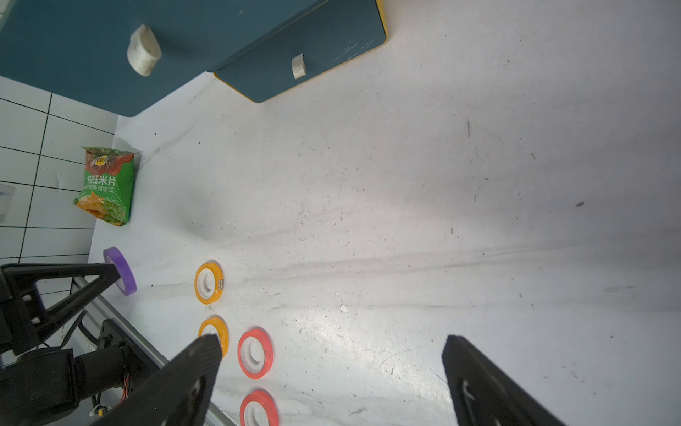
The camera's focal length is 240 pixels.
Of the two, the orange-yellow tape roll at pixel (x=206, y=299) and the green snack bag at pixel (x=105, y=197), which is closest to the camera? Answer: the orange-yellow tape roll
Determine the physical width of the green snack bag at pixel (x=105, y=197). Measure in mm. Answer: 98 mm
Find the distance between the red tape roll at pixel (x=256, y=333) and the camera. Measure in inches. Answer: 11.8 in
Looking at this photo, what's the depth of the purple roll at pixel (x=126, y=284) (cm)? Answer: 23.6 cm
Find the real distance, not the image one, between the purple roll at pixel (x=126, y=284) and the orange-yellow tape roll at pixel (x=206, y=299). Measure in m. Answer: 0.124 m
